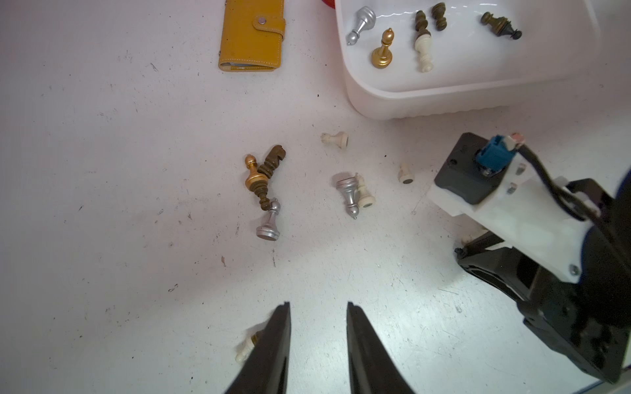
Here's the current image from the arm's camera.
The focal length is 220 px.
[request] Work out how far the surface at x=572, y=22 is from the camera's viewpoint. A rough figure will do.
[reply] Looking through the camera, the surface at x=572, y=22 is about 237 mm away.
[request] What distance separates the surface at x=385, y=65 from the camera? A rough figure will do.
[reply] Along the camera's viewing axis, the surface at x=385, y=65 is 274 mm out.
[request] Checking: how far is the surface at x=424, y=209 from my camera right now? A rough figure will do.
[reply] The camera is separated from the surface at x=424, y=209 by 246 mm.
